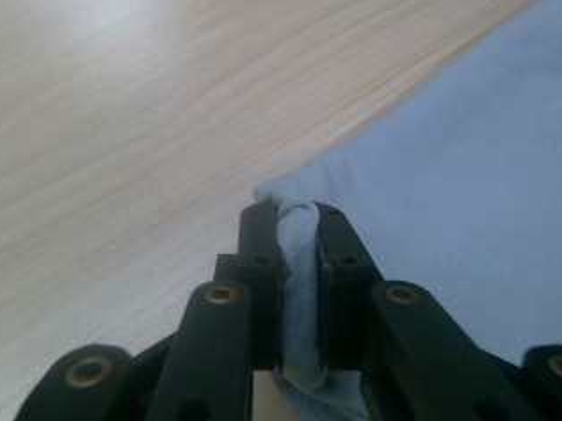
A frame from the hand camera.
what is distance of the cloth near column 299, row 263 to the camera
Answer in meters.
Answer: About 0.095 meters
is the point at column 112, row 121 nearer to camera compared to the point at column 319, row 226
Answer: No
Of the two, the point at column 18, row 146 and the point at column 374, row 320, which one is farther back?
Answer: The point at column 18, row 146
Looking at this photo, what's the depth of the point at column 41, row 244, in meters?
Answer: About 0.143 meters
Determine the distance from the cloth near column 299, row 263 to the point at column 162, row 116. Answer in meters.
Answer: About 0.114 meters
